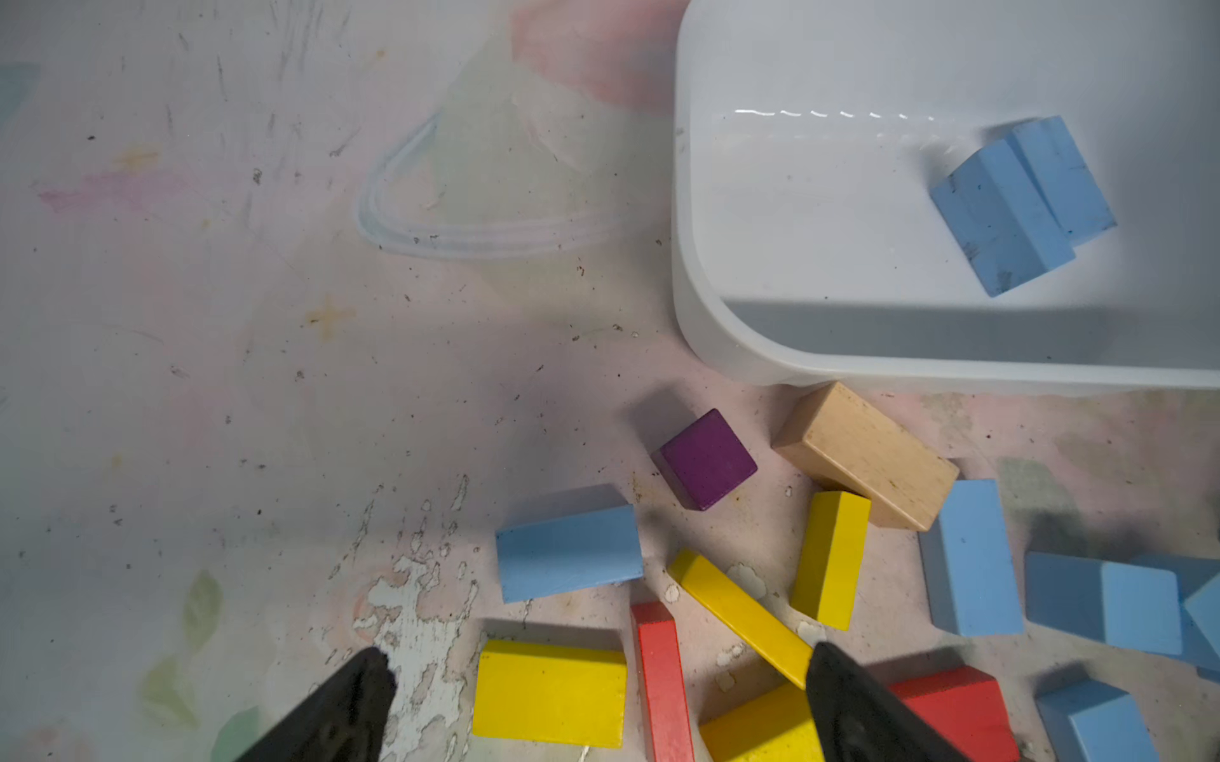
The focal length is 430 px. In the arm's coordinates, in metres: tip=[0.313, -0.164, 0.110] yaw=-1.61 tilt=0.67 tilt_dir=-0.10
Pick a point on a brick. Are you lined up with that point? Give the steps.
Brick: pixel (832, 554)
Going straight down, the gripper lands at: (587, 578)
Gap right in the image ≈ 0.100 m
Gap up in the image ≈ 0.010 m
Image right, in the arm's axes = (cos(yaw), sin(yaw)) = (cos(-1.61), sin(-1.61)) = (-0.039, -0.999)
Image up, in the arm's axes = (-sin(yaw), cos(yaw)) = (0.999, -0.039)
Move = gap right × image right + gap up × image up = 0.100 × (-0.039, -0.999) + 0.010 × (0.999, -0.039) = (0.006, -0.100) m
New position = tip + move = (0.313, -0.164) + (0.006, -0.100) = (0.319, -0.264) m
Distance to move = √(0.006² + (-0.100)²) = 0.100 m
Lined up (within 0.02 m)? 0.100 ≥ 0.02, so no
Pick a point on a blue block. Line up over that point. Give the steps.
Blue block: pixel (963, 546)
Going straight down, the gripper lands at: (587, 578)
Gap right in the image ≈ 0.164 m
Gap up in the image ≈ 0.011 m
Image right, in the arm's axes = (cos(yaw), sin(yaw)) = (cos(-1.61), sin(-1.61)) = (-0.039, -0.999)
Image up, in the arm's axes = (-sin(yaw), cos(yaw)) = (0.999, -0.039)
Move = gap right × image right + gap up × image up = 0.164 × (-0.039, -0.999) + 0.011 × (0.999, -0.039) = (0.005, -0.164) m
New position = tip + move = (0.313, -0.164) + (0.005, -0.164) = (0.318, -0.328) m
Distance to move = √(0.005² + (-0.164)²) = 0.164 m
Lined up to begin with (within 0.02 m)? 0.164 ≥ 0.02, so no
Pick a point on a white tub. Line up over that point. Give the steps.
White tub: pixel (836, 101)
Going straight down, the gripper lands at: (587, 578)
Gap right in the image ≈ 0.129 m
Gap up in the image ≈ 0.219 m
Image right, in the arm's axes = (cos(yaw), sin(yaw)) = (cos(-1.61), sin(-1.61)) = (-0.039, -0.999)
Image up, in the arm's axes = (-sin(yaw), cos(yaw)) = (0.999, -0.039)
Move = gap right × image right + gap up × image up = 0.129 × (-0.039, -0.999) + 0.219 × (0.999, -0.039) = (0.214, -0.137) m
New position = tip + move = (0.313, -0.164) + (0.214, -0.137) = (0.527, -0.301) m
Distance to move = √(0.214² + (-0.137)²) = 0.254 m
Lined up to begin with (within 0.02 m)? 0.254 ≥ 0.02, so no
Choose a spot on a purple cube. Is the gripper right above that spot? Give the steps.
Purple cube: pixel (705, 461)
Going straight down, the gripper lands at: (587, 578)
Gap right in the image ≈ 0.048 m
Gap up in the image ≈ 0.045 m
Image right, in the arm's axes = (cos(yaw), sin(yaw)) = (cos(-1.61), sin(-1.61)) = (-0.039, -0.999)
Image up, in the arm's axes = (-sin(yaw), cos(yaw)) = (0.999, -0.039)
Move = gap right × image right + gap up × image up = 0.048 × (-0.039, -0.999) + 0.045 × (0.999, -0.039) = (0.043, -0.050) m
New position = tip + move = (0.313, -0.164) + (0.043, -0.050) = (0.356, -0.214) m
Distance to move = √(0.043² + (-0.050)²) = 0.066 m
Lined up (within 0.02 m)? 0.066 ≥ 0.02, so no
